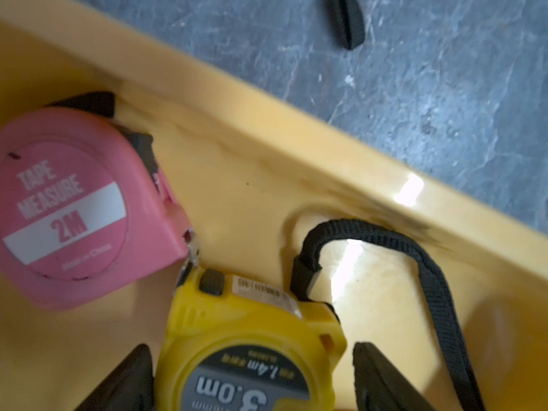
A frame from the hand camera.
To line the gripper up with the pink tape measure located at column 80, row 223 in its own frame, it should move 5 centimetres to the left and 5 centimetres up.
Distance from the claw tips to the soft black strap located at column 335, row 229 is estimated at 5 centimetres.
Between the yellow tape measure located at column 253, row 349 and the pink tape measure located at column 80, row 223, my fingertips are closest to the yellow tape measure.
